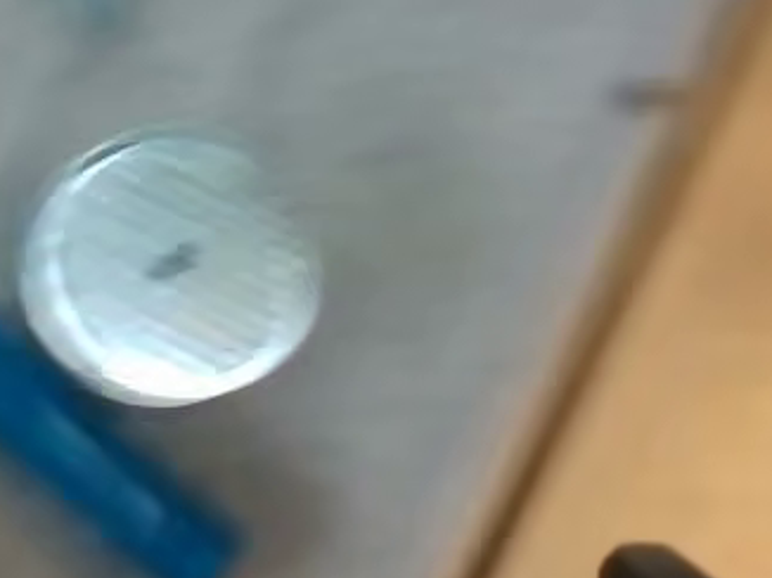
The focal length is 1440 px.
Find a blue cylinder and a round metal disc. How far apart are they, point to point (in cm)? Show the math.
Blue cylinder: pixel (5, 392), depth ≈ 25.1 cm
Round metal disc: pixel (169, 278), depth ≈ 24.4 cm
Gap in the image plane ≈ 3.5 cm
Depth gap = 25.1 − 24.4 = 0.7 cm
Total distance = √(gap in the image plane² + depth gap²) = √(3.5² + 0.7²) = 3.6 cm
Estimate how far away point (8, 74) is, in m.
0.272
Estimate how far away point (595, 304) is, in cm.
28.2
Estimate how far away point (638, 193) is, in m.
0.287
